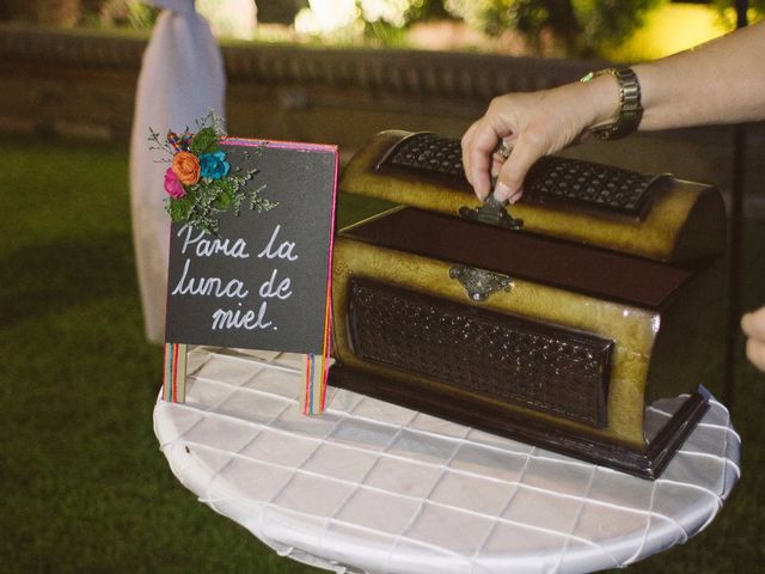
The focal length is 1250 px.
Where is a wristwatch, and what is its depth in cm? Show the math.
Position in the image: (625, 105)
Edges: (617, 139), (623, 68)
Span in pixels = sqrt((623 - 617)^2 + (139 - 68)^2) = 71 px
Actual span ≈ 6.8 cm
Depth = focal length * actual span / span in pixels = 1250 * 6.8 / 71 = 119.7 cm
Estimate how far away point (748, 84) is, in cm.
119.5
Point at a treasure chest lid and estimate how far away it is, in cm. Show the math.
Position in the image: (551, 199)
Edges: (350, 163), (723, 227)
Span in pixels = sqrt((723 - 350)^2 + (227 - 163)^2) = 378 px
Actual span ≈ 33.9 cm
Depth = focal length * actual span / span in pixels = 1250 * 33.9 / 378 = 112.1 cm
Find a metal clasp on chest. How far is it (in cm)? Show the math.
Position in the image: (479, 281)
Edges: (450, 274), (510, 288)
Span in pixels = sqrt((510 - 450)^2 + (288 - 274)^2) = 62 px
Actual span ≈ 5.6 cm
Depth = focal length * actual span / span in pixels = 1250 * 5.6 / 62 = 112.9 cm
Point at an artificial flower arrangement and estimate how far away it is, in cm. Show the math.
Position in the image: (204, 177)
Edges: (172, 132), (237, 214)
Span in pixels = sqrt((237 - 172)^2 + (214 - 132)^2) = 105 px
Actual span ≈ 9.5 cm
Depth = focal length * actual span / span in pixels = 1250 * 9.5 / 105 = 113.1 cm
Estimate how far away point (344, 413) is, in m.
1.188
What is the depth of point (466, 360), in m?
1.140
